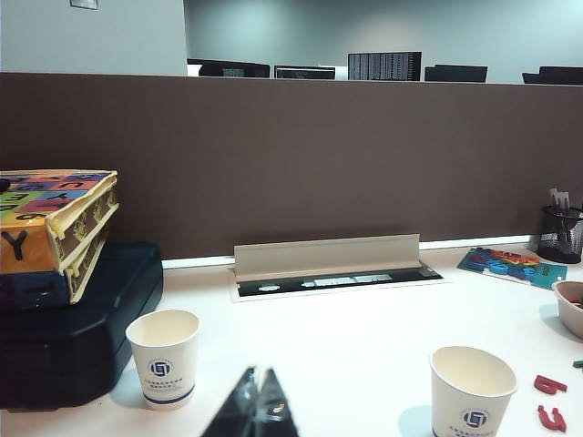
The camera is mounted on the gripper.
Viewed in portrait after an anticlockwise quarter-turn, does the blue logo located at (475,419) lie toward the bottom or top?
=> top
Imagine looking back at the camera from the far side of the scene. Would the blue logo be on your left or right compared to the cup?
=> left
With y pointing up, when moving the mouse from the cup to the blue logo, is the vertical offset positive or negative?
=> negative
